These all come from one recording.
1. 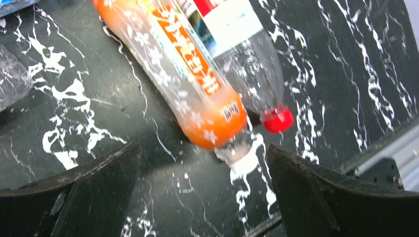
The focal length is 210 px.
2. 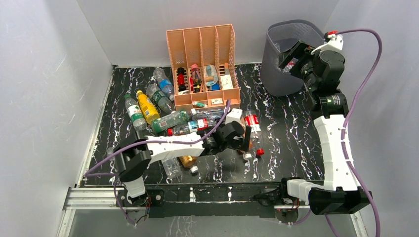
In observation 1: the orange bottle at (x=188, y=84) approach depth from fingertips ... 57 mm
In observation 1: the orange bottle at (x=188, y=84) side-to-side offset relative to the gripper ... left by 13 mm
